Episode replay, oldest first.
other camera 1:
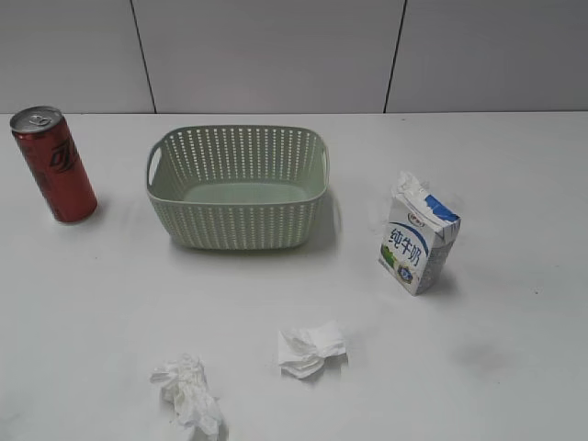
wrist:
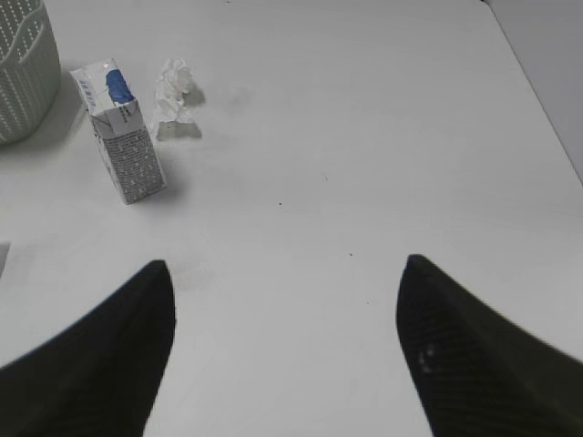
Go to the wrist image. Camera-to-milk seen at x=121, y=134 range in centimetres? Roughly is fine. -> approximately 34 cm
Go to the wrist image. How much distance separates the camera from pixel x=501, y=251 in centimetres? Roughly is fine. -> approximately 38 cm
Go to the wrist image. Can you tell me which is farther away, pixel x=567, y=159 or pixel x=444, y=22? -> pixel x=444, y=22
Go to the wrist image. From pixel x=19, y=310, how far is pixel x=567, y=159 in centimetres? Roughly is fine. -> approximately 51 cm
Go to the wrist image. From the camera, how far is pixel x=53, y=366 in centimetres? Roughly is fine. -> approximately 7 cm
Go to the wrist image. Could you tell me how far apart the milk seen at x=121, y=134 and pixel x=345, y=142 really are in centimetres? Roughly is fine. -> approximately 22 cm
